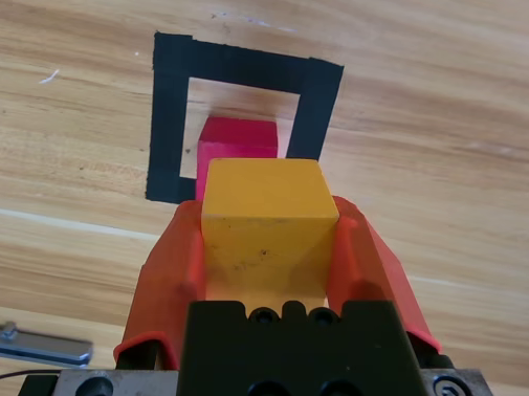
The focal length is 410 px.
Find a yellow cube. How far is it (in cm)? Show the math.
Position in the image: (269, 219)
Edges: (203, 235), (333, 235)
Apparent size = 333 - 203 = 130 px
Real size ≈ 3.9 cm
Distance = focal length × real size / apparent size = 410 × 3.9 / 130 = 12.3 cm
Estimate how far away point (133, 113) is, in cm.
23.9
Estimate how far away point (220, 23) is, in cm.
21.4
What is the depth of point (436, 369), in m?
0.08
